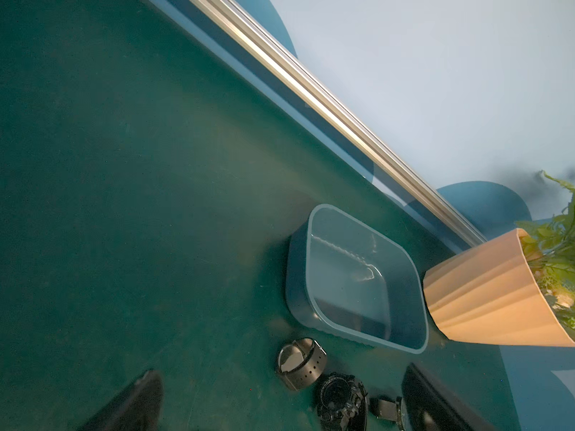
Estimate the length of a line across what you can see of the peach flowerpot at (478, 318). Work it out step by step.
Real size: about 18.2 cm
Edges: (445, 334), (539, 290)
Size in pixels = sqrt((539 - 445)^2 + (334 - 290)^2) = 104 px
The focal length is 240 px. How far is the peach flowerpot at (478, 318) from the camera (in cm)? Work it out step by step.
Depth = focal length * real size / size in pixels = 240 * 18.2 / 104 = 42.0 cm
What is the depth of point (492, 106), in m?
0.412
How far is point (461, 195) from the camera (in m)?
0.555
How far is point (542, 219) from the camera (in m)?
0.555
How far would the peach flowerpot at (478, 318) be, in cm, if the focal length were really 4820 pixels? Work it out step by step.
Depth = focal length * real size / size in pixels = 4820 * 18.2 / 104 = 843.5 cm
